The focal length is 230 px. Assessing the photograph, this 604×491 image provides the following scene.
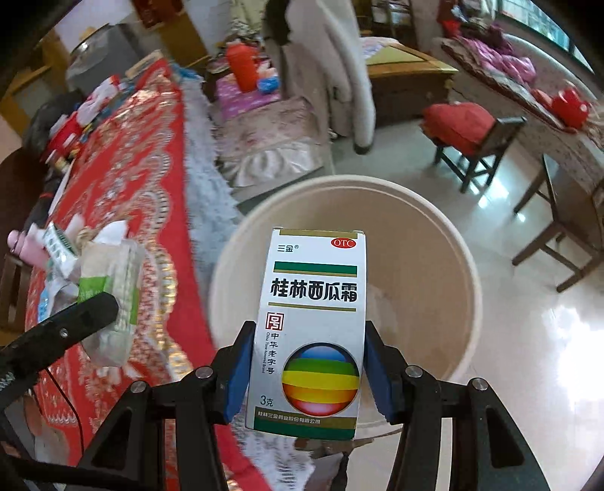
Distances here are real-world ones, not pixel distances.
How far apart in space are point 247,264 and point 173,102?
0.541m

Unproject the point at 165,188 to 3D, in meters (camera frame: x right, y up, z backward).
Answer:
(-0.185, 0.107, -0.260)

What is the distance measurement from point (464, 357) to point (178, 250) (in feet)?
0.974

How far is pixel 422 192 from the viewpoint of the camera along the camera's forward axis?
1.021 meters

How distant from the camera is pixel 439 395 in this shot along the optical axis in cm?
5.9

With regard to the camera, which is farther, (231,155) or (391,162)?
(391,162)

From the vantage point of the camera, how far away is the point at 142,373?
16.2 centimetres

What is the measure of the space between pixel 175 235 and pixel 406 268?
306 millimetres

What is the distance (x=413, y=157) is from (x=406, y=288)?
1120mm

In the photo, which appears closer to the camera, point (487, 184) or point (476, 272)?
point (476, 272)

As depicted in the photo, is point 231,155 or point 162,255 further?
point 231,155

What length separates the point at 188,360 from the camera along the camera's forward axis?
172 millimetres

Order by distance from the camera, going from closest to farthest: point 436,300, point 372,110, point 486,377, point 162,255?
point 162,255
point 436,300
point 372,110
point 486,377

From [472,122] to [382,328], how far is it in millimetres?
1031

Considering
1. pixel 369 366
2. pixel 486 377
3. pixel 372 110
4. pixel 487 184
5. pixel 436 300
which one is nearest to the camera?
pixel 369 366

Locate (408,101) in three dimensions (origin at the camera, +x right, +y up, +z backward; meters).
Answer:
(0.659, 1.049, -1.077)

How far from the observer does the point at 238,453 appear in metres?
0.144

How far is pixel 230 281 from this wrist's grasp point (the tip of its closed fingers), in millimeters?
131

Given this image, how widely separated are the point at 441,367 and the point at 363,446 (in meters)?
0.742

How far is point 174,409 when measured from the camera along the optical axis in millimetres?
60

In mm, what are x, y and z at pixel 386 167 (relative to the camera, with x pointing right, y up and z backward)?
(445, 545, -1118)

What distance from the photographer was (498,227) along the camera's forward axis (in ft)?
2.852

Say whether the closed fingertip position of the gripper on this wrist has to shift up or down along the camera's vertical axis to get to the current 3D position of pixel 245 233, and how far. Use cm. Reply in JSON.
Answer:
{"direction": "up", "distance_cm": 7.4}

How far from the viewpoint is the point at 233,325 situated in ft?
0.742

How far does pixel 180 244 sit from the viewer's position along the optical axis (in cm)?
23.1

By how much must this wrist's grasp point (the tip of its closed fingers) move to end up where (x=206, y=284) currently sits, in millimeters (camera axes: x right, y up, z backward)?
(-106, 19, -107)

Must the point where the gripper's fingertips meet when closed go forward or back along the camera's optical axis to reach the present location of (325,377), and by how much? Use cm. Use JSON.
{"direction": "back", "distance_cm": 3.9}
